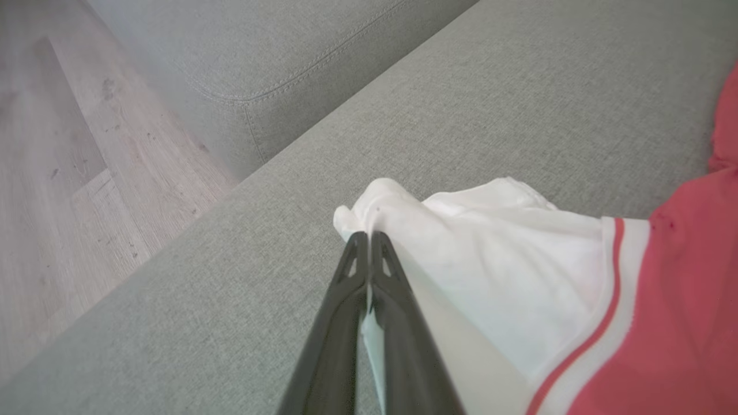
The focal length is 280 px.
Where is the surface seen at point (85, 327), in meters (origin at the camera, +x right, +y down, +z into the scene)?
(-0.200, 0.076, 0.187)

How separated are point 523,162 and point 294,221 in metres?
0.145

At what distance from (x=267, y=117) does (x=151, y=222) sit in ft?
1.824

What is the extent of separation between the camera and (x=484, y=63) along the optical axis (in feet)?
0.707

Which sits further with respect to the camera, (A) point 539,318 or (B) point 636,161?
(B) point 636,161

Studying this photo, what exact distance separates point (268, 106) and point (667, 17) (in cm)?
36.0

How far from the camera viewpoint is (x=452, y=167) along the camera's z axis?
175 millimetres

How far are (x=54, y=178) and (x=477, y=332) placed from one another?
46.71 inches

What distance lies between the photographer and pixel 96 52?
1.061m

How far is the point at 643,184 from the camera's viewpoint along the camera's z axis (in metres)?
0.147

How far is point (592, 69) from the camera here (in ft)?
0.619

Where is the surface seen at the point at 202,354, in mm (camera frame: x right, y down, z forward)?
(-92, 75, 153)

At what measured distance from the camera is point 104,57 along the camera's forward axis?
1.030 metres

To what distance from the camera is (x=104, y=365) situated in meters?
0.165

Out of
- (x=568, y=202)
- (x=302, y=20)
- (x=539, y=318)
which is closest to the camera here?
(x=539, y=318)

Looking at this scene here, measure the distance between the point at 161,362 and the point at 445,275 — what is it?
16.7cm

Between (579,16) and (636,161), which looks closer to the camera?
(636,161)

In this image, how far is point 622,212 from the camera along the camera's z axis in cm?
14.2

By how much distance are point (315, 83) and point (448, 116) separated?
18.4 cm

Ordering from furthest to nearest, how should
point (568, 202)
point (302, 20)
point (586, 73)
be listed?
point (302, 20) > point (586, 73) > point (568, 202)

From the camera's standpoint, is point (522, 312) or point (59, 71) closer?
point (522, 312)

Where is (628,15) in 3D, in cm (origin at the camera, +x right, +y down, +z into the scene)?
(20.6, -16.3, 20.9)

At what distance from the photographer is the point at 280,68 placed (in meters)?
0.303
